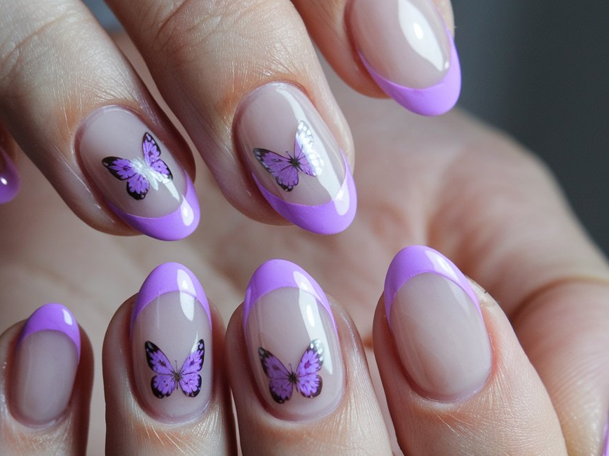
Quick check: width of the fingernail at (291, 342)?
0.9 cm
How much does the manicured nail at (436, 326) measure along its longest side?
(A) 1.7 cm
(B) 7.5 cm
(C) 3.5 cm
(A) 1.7 cm
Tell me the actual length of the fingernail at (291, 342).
1.7 cm
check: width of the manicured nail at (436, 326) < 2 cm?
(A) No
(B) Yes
(B) Yes
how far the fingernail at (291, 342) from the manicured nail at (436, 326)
1.5 cm
